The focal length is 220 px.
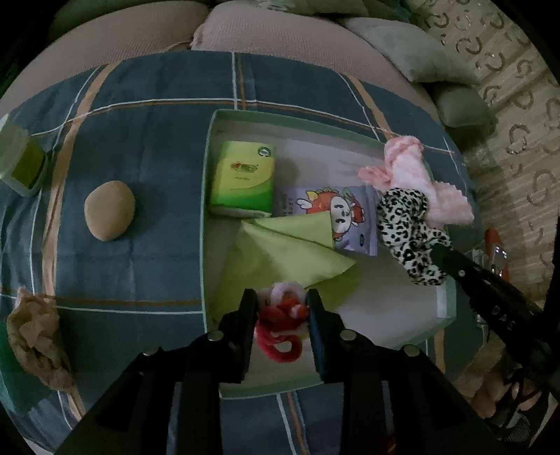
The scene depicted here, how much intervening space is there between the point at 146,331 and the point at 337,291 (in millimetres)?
164

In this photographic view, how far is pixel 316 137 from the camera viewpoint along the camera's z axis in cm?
21.1

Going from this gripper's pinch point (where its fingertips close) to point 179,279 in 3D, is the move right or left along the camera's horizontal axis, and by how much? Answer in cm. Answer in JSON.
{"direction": "left", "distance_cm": 7.6}

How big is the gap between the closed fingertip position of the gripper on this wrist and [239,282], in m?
0.036

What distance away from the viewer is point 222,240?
0.537ft

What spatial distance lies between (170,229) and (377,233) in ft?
0.548

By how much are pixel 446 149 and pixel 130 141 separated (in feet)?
1.762

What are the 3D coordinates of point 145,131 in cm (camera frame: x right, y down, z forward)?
(-13.2, -10.8, 16.3)

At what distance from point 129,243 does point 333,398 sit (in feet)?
0.742

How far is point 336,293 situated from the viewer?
184 mm

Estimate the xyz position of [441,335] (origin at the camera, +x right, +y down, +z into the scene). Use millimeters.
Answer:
(231, 135, 219)

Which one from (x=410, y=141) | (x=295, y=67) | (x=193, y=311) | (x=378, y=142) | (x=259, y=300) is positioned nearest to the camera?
(x=259, y=300)

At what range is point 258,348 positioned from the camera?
0.155m

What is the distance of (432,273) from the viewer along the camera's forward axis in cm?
15.2

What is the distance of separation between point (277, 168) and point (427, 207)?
0.478ft

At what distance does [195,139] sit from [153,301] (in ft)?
0.488

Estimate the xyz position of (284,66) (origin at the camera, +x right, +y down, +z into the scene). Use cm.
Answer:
(0.9, -27.2, 25.4)

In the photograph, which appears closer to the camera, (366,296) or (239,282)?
(239,282)

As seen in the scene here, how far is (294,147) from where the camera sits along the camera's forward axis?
206 millimetres

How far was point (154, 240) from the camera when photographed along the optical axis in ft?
0.493

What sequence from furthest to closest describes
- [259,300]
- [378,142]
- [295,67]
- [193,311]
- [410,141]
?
[295,67], [378,142], [410,141], [193,311], [259,300]

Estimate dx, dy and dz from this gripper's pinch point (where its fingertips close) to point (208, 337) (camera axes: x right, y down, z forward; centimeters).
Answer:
(-3.0, 0.6, -5.0)

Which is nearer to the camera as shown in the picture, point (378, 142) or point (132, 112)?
point (132, 112)

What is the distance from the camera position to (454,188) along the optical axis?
0.548ft

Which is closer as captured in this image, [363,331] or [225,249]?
[225,249]

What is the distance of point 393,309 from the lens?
0.201 metres

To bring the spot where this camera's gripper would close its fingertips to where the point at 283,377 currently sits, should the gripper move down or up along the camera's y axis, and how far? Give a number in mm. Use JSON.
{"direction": "down", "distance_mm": 79}
